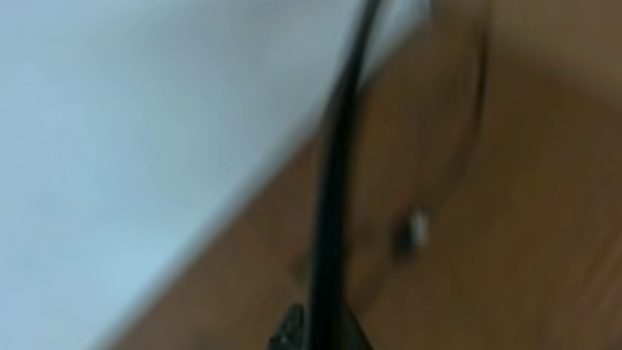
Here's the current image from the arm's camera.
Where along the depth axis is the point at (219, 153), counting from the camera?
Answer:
About 39.7 centimeters
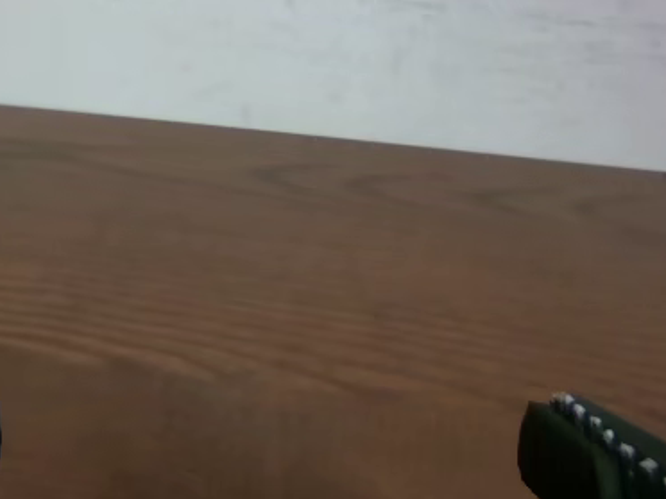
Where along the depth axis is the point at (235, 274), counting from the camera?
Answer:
About 40.0 centimeters
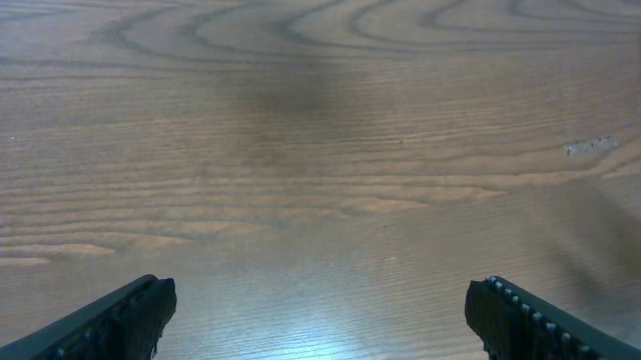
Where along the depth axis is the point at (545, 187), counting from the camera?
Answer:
About 40.8 centimeters
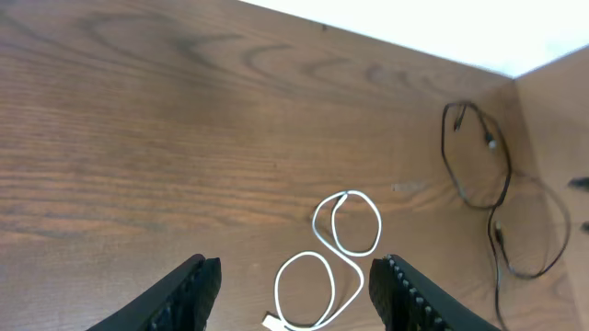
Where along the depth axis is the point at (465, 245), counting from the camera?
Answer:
About 58.3 centimeters
